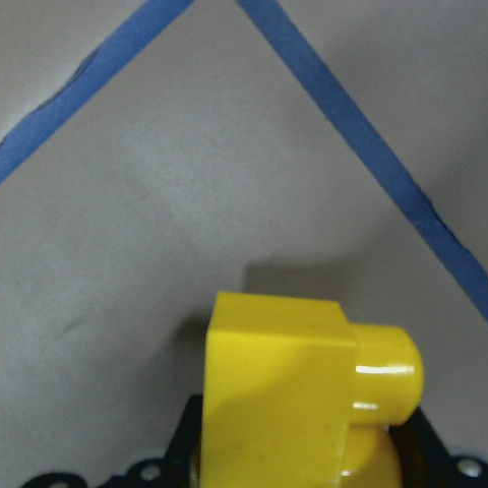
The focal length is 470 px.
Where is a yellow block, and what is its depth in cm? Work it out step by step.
Location: (299, 378)
Opposite edges: (205, 389), (419, 398)
Span in the image = √((419 - 205)² + (398 - 389)²) = 214 px
True span ≈ 5.7 cm
Depth = focal length × true span / span in the image = 470 × 5.7 / 214 = 12.5 cm
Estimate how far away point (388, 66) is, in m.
0.153
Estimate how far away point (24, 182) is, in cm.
16.4
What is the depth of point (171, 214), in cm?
16.5
